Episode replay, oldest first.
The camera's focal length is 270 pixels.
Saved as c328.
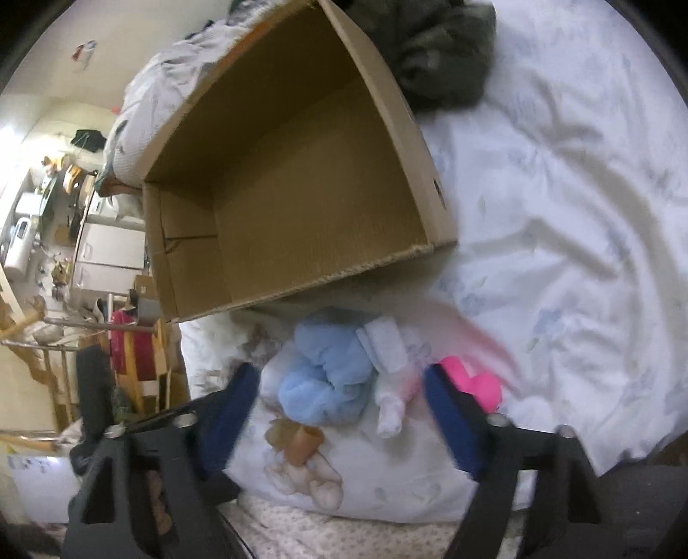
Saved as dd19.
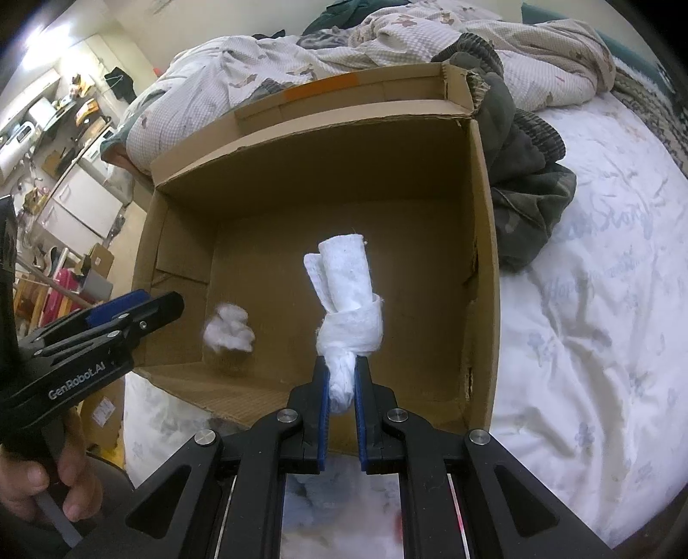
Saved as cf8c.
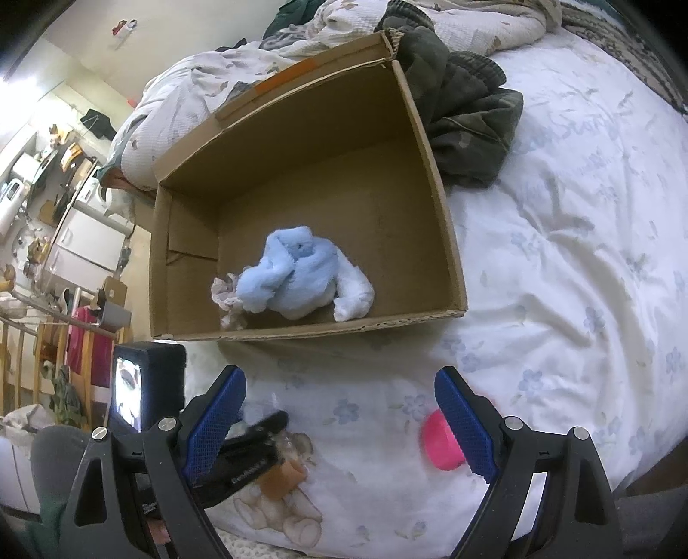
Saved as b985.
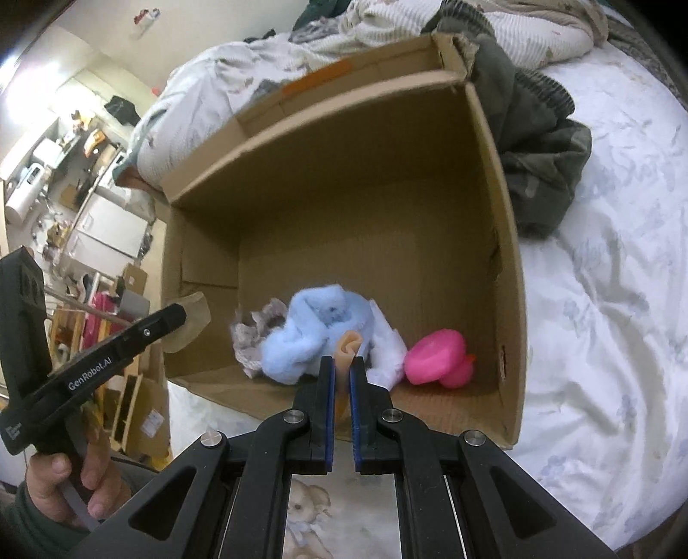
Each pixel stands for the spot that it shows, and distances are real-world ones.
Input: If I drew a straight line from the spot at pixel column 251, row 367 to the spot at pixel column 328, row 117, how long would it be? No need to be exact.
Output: 8 inches
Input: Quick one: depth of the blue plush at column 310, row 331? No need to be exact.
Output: 7 inches
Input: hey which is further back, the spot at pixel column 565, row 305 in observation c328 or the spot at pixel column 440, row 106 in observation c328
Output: the spot at pixel column 440, row 106 in observation c328
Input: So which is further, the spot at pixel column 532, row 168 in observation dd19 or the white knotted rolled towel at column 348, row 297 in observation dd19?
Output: the spot at pixel column 532, row 168 in observation dd19
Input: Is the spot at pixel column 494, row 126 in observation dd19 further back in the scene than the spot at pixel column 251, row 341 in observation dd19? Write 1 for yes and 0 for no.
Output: 0
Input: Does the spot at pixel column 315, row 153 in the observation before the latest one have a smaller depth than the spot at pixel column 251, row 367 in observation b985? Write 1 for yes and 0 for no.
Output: 0
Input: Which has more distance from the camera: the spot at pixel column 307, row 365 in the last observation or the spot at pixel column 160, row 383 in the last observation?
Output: the spot at pixel column 160, row 383 in the last observation
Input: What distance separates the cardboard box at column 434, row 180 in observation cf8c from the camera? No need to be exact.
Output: 5 inches
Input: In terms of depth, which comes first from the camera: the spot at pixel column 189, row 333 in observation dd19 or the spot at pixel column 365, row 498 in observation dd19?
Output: the spot at pixel column 365, row 498 in observation dd19
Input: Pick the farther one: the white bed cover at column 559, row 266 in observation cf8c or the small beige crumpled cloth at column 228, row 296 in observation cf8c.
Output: the small beige crumpled cloth
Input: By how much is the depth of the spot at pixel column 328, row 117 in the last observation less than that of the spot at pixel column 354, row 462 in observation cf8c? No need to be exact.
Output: 2 inches
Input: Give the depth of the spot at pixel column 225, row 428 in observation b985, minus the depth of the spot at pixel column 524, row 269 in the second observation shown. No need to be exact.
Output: 2 inches
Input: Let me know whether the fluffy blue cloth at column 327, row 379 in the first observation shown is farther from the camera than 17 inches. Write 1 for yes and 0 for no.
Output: 0
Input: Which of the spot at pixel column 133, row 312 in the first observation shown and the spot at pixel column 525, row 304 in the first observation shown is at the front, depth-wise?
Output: the spot at pixel column 525, row 304 in the first observation shown
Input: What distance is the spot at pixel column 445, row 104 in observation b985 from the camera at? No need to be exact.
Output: 4 inches
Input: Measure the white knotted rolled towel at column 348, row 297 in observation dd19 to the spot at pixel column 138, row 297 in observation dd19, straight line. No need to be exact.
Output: 7 inches
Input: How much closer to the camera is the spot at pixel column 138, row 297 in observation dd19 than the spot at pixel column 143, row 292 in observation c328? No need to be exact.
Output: 62 inches
